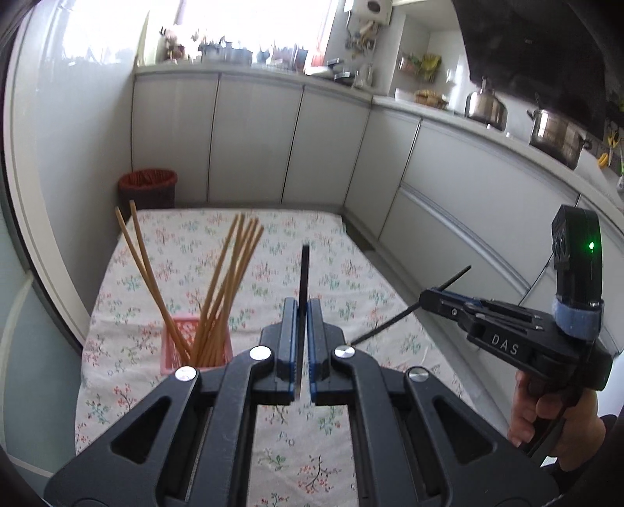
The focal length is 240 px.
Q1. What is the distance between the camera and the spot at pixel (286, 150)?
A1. 112.7 centimetres

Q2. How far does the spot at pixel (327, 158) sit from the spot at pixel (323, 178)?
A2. 11.3 centimetres

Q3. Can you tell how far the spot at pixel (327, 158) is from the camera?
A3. 123.2 centimetres

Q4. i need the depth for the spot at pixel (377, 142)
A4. 111.9 centimetres

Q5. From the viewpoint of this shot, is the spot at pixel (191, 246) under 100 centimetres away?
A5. yes

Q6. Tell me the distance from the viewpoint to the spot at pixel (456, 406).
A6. 4.9 centimetres

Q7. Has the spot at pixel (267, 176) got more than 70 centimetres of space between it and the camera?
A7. yes

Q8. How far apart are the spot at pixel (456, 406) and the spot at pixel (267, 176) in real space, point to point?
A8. 122.1 centimetres

